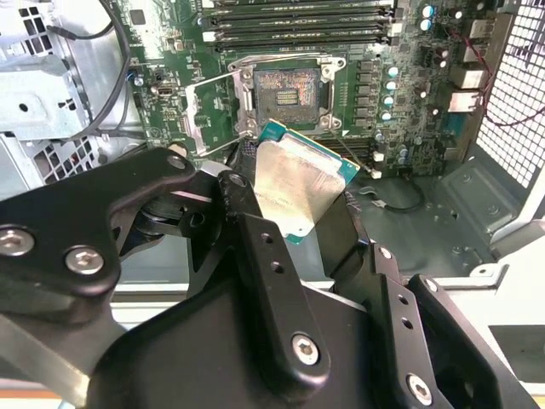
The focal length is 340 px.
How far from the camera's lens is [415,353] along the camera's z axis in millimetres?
74

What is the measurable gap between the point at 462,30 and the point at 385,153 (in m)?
0.121

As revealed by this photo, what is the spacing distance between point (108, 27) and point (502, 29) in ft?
1.025

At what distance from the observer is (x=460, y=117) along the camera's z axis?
1.003 ft

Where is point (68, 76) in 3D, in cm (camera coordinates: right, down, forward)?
(-14.2, -8.9, 23.4)

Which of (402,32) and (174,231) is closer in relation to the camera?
(174,231)

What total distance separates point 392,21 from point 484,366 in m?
0.260

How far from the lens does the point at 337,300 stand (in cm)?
8.7

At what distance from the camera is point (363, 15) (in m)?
0.268

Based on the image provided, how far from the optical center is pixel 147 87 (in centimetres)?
30.9

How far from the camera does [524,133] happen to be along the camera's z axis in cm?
23.3

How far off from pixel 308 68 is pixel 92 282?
0.902ft

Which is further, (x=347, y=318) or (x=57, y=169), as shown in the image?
(x=57, y=169)

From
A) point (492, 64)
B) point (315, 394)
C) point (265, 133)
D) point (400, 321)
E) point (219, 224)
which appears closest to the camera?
point (315, 394)

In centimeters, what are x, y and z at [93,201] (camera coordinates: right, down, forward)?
(-4.0, 0.0, 7.6)

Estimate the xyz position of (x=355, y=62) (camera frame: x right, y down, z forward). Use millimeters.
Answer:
(73, -122, 292)

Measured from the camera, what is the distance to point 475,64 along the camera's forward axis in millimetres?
272

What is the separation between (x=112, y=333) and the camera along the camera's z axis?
63 millimetres

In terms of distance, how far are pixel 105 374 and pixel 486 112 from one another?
1.040 ft

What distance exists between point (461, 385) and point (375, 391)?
0.032 metres

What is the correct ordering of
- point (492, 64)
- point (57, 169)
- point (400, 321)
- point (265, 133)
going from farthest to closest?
point (57, 169) > point (492, 64) > point (265, 133) > point (400, 321)

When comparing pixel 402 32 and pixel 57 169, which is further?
pixel 57 169

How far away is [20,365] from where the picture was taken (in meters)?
0.059
